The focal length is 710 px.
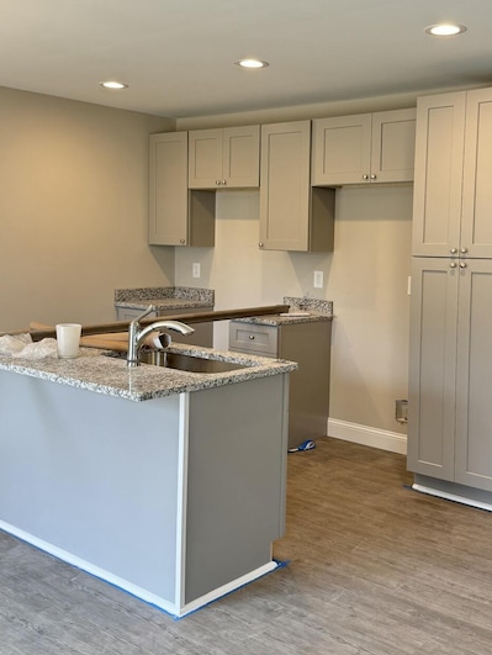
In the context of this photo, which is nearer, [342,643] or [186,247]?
[342,643]

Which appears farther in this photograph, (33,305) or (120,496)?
(33,305)

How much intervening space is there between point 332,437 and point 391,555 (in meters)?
1.90

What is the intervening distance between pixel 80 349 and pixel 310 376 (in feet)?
6.60

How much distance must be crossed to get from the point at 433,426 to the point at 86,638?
2165 millimetres

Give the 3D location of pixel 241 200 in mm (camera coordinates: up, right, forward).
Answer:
(1015, -38, 5615)

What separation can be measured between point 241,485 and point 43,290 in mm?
2832

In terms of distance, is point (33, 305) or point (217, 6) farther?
point (33, 305)

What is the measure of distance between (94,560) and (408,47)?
2.77m

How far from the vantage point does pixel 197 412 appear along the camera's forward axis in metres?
2.72

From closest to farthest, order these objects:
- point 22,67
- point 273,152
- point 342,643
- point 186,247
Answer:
1. point 342,643
2. point 22,67
3. point 273,152
4. point 186,247

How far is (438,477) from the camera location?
3.98 metres

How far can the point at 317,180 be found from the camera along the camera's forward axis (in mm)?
4732

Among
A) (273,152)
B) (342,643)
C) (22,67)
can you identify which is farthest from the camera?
(273,152)

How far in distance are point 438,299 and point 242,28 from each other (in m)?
1.76

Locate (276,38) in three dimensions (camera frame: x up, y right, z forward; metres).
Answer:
(1.39, 0.15, 3.34)

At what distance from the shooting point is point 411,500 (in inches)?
157

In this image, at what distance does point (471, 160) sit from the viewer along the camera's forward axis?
3635mm

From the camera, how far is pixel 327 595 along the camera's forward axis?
2.92 m

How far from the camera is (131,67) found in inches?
160

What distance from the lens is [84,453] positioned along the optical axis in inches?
121

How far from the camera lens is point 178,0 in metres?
2.83

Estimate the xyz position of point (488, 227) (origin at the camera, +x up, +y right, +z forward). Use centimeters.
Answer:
(52, 126, 361)
